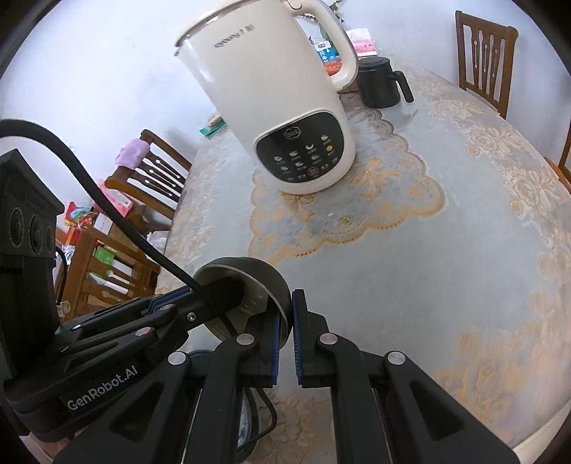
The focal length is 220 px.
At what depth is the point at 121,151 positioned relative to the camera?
28.47 inches

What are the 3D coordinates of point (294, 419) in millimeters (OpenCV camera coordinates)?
(9, 197, 180)

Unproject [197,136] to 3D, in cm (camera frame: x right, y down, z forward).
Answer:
(-53.2, -62.2, 113.7)

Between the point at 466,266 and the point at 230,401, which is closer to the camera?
the point at 230,401

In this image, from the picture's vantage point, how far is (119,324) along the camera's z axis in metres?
0.099

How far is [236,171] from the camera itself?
483 millimetres

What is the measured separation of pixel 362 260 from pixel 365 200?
90 mm

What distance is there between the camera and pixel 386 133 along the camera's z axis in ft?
1.089

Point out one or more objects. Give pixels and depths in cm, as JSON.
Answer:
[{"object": "black jug", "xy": [380, 83], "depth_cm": 32.9}]

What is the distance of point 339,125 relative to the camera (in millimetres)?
251

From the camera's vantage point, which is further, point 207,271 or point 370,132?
point 370,132

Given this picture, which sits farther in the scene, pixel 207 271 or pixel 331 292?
pixel 331 292

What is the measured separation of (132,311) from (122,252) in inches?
26.90

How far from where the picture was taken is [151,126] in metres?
1.028

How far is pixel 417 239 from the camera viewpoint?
8.83 inches

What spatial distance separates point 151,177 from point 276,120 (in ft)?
2.926

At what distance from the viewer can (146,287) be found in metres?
0.664

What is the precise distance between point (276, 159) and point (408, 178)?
0.186 metres
